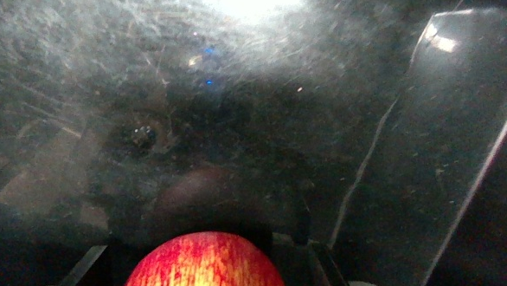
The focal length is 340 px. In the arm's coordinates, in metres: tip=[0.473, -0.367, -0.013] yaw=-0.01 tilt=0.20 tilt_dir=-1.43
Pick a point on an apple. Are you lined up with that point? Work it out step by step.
Apple: pixel (204, 281)
Where the gripper would land: (211, 252)
Error right in the picture ≈ 0.000 m
Error up in the picture ≈ 0.020 m, ignoring height (the point only appears below the landing spot because of the viewpoint)
Picture right, in the arm's axes = (cos(yaw), sin(yaw)) = (cos(-0.01), sin(-0.01)) = (1.000, -0.010)
Picture up, in the arm's axes = (-sin(yaw), cos(yaw)) = (0.010, 1.000)
Move = error right × picture right + error up × picture up = 0.000 × (1.000, -0.010) + 0.020 × (0.010, 1.000) = (0.000, 0.020) m
Goal = tip + move = (0.473, -0.367) + (0.000, 0.020) = (0.473, -0.347) m
Length of the move = √(0.000² + 0.020²) = 0.02000 m
Lined up (within 0.02 m)? 0.02000 ≥ 0.02, so no
